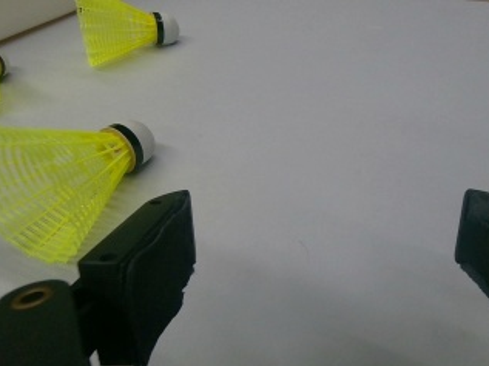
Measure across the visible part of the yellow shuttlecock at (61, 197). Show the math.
True span ≈ 6.1 cm
Edge pixels: (61, 131), (62, 262)
Apparent span = sqrt((62 - 61)^2 + (262 - 131)^2) = 131 px
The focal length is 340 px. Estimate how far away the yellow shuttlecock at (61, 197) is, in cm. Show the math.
Depth = focal length * true span / apparent span = 340 * 6.1 / 131 = 15.8 cm
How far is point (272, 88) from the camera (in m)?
0.251
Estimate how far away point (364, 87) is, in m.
0.250
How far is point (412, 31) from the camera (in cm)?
32.0
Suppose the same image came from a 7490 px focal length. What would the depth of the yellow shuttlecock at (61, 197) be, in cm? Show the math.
Depth = focal length * true span / apparent span = 7490 * 6.1 / 131 = 348.8 cm
